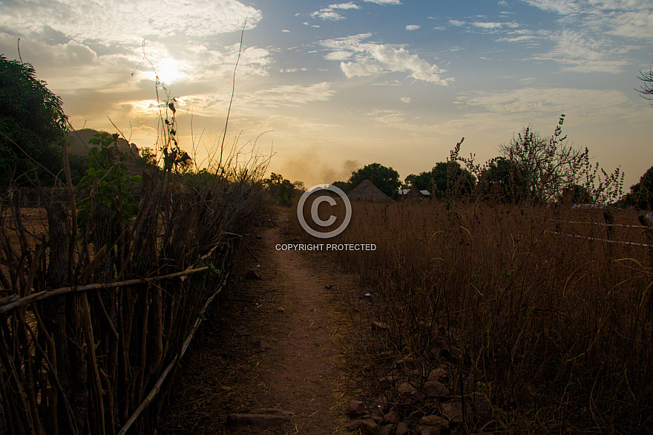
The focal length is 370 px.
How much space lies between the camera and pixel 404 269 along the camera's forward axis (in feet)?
15.5

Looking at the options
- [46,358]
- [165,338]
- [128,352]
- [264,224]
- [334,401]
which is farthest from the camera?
[264,224]

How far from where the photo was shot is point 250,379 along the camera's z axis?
3.11 m

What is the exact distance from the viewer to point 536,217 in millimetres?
3078

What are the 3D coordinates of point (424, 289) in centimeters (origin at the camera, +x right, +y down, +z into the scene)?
(93, 68, 351)

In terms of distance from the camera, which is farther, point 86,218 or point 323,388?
point 323,388

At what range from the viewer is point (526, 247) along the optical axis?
3.24 meters

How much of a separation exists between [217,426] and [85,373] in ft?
3.99

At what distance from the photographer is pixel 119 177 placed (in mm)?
1986

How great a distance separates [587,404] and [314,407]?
5.75 ft

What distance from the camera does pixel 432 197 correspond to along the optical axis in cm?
533

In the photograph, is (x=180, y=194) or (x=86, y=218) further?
(x=180, y=194)

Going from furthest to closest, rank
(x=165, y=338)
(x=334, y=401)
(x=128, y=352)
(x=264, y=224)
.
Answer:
1. (x=264, y=224)
2. (x=334, y=401)
3. (x=165, y=338)
4. (x=128, y=352)

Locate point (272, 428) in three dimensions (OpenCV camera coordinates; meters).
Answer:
(-0.36, 1.42, 2.47)

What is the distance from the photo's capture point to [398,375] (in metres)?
2.88

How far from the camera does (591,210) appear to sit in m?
3.38

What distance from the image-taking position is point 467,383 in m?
2.44

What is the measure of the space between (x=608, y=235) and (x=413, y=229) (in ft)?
8.61

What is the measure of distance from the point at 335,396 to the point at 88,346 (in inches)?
73.6

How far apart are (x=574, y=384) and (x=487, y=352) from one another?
0.53 meters

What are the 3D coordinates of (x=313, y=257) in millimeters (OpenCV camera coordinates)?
(-295, 917, 8344)

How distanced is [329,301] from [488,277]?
2456 millimetres
